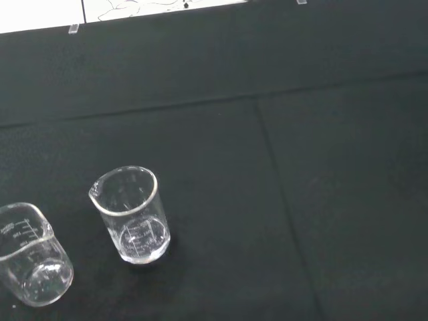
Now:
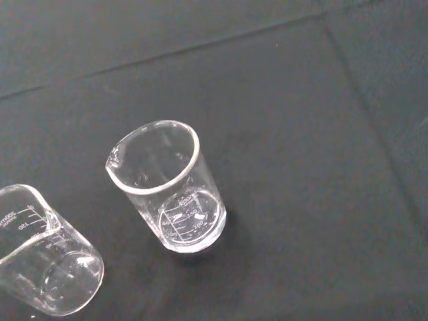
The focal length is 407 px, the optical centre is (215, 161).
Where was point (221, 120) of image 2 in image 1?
[173, 166]
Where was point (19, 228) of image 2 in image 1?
[13, 236]
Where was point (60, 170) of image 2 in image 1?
[39, 195]
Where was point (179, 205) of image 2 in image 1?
[137, 227]
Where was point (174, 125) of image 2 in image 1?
[142, 170]
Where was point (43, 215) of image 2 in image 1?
[36, 227]
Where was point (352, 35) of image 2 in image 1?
[274, 114]
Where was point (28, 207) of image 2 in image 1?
[24, 220]
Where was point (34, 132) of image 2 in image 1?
[17, 161]
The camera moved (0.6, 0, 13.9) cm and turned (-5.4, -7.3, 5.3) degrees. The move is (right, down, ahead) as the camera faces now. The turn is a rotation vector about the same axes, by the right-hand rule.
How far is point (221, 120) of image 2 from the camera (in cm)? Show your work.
Same point in image 1: (173, 166)
Lens distortion: small
Without the rotation = (173, 166) rotated by (5.4, 7.3, -5.3) degrees = (224, 129)
Parallax in y = 129 − 120 = 9 px, too small to triangulate
Depth by eye ≈ 43.2 cm
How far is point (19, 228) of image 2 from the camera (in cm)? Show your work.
Same point in image 1: (13, 236)
Lens distortion: small
Without the rotation = (13, 236) rotated by (5.4, 7.3, -5.3) degrees = (82, 209)
Parallax in x = 82 − 19 = 63 px
Pixels from centre = 82 − 215 = -133 px
Depth = (focal length × move right − pixels from centre × move ahead) / parallax = (407 × 0.6 − (-133) × 13.9) / 63 = (244.2 − (-1848.7)) / 63 = 2092.9 / 63 = 33.2 cm
